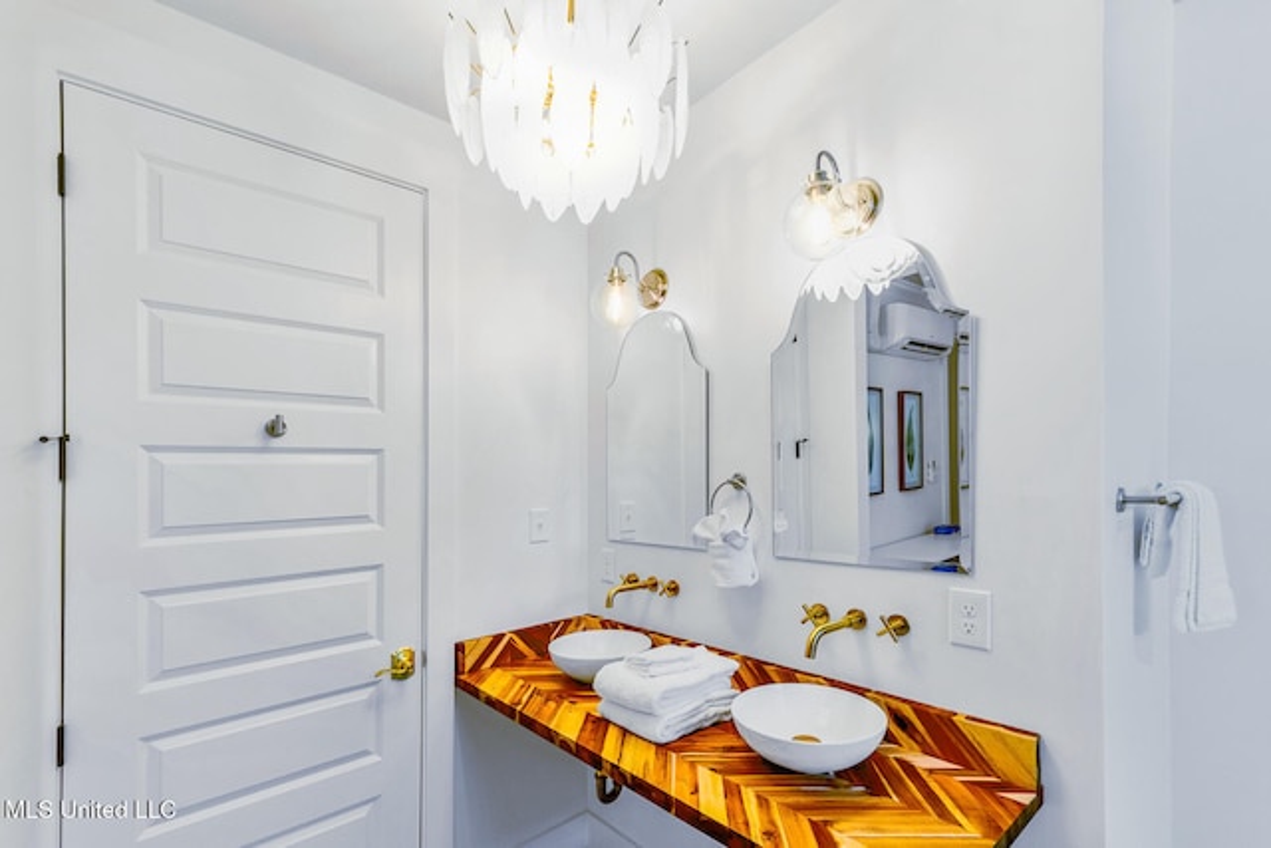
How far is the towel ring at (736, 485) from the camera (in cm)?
171.5
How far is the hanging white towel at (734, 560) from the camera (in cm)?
161.1
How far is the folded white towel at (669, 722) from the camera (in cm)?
142.4
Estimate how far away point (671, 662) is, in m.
1.508
